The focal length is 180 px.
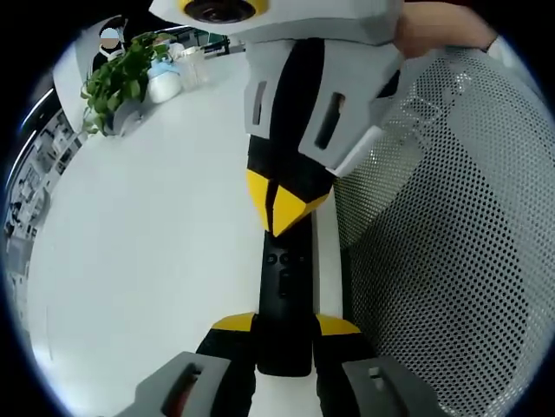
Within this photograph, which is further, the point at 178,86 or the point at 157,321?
the point at 178,86

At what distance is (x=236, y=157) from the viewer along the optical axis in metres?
0.21

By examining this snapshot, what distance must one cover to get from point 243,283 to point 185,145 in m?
0.23

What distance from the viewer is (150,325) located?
0.12 metres

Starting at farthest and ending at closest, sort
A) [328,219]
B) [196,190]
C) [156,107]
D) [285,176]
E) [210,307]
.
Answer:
1. [156,107]
2. [196,190]
3. [328,219]
4. [210,307]
5. [285,176]

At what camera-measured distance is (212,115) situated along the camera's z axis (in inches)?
11.04

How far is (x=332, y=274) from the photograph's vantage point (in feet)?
0.47

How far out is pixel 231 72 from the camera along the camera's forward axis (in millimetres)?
455

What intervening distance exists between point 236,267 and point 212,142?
7.35 inches

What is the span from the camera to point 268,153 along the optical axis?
0.349 feet

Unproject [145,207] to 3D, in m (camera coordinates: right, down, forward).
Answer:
(-0.179, -0.019, 0.182)

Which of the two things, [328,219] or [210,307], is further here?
[328,219]

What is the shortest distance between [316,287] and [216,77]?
659 millimetres

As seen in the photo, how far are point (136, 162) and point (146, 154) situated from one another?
2.3 centimetres

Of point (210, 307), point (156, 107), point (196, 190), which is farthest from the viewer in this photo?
point (156, 107)

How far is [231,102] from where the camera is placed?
304 mm

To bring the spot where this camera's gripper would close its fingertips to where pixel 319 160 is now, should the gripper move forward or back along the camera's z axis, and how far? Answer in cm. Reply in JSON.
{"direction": "back", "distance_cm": 3.8}

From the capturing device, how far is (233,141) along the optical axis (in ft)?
0.76

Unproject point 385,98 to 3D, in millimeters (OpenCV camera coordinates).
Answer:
(43, -53, 57)

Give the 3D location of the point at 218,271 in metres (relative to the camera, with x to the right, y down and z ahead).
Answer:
(-0.059, 0.042, 0.146)

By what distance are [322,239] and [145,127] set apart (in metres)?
0.47

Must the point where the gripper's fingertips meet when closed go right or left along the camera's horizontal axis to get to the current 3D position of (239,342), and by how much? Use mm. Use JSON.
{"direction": "left", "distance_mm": 20}

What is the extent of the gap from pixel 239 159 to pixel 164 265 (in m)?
0.15

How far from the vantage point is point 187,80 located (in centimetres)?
36.1

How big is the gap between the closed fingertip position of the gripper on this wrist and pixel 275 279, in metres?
0.01

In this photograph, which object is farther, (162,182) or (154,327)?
(162,182)

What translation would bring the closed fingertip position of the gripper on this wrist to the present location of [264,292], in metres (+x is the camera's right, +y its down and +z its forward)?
(-0.014, 0.002, 0.006)
